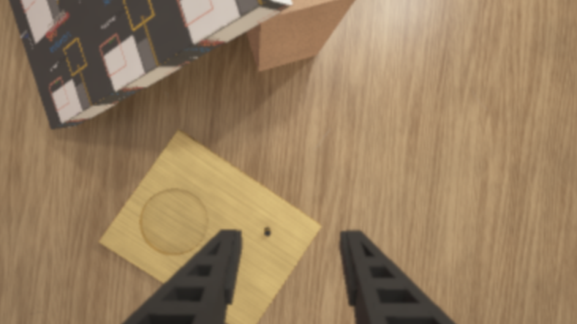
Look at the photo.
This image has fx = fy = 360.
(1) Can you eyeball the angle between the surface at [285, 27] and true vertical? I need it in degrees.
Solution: ~0 deg.
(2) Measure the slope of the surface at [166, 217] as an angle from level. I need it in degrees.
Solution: ~0 deg.
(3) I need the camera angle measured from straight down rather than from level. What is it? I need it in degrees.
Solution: ~6 deg.
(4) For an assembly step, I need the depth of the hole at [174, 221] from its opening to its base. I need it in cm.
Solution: ~0.5 centimeters.
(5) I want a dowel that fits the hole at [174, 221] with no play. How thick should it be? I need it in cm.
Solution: ~4.7 centimeters.
